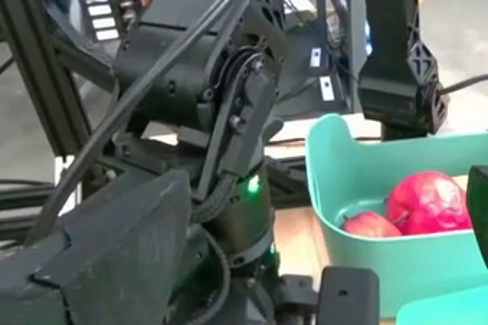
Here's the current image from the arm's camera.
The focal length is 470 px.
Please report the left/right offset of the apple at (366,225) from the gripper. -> Right by 5.4 cm
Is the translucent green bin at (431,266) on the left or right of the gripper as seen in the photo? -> Right
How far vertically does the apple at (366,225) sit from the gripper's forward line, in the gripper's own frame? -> Down by 18.6 cm
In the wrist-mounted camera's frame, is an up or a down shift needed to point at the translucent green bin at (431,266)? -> Down
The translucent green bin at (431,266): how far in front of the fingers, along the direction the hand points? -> 19.1 cm
